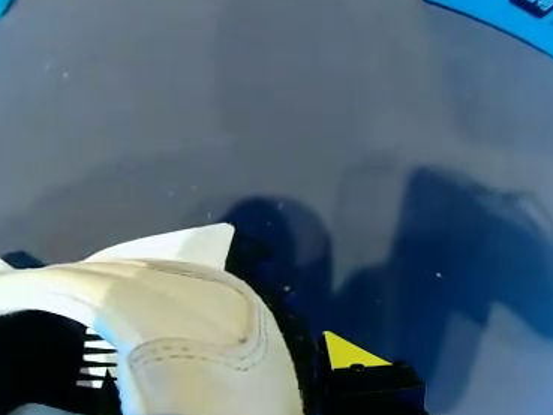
How far from the point at (x=149, y=283) is the point at (x=354, y=51)? Report lengths in mm. No need to be exact. Don't use digits.
Answer: two hundred six millimetres
What's the z-distance of the point at (x=504, y=369) from the camera? Report lengths in mm. No need to be exact. Don't use digits.
Answer: one hundred ninety millimetres
What is the distance between the camera and the point at (x=528, y=132)? Report lengths in mm. No need to be exact. Don't use digits.
Answer: two hundred twenty-two millimetres
How far does the camera sit from the point at (x=490, y=41)? Report lengths in mm. No need to be exact. Don't use digits.
Answer: two hundred thirty-one millimetres
Which is the far one, the point at (x=498, y=105) or the point at (x=149, y=283)?
Answer: the point at (x=498, y=105)
Is the point at (x=354, y=51) out past 90 millimetres from the camera? Return a boolean.
Answer: true
What's the range from the camera to the point at (x=547, y=288)? Report lengths in mm. No need to be exact. Don't use digits.
Answer: two hundred five millimetres
